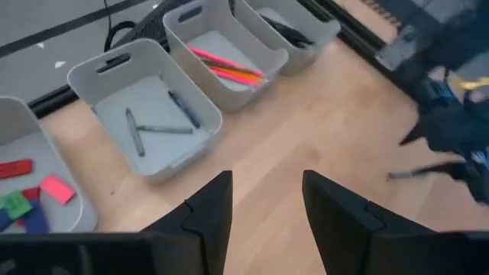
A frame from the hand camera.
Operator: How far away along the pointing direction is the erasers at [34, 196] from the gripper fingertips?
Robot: 18.4cm.
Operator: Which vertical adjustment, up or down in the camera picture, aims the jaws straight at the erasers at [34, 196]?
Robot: Down.
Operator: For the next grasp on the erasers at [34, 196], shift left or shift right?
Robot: Left.
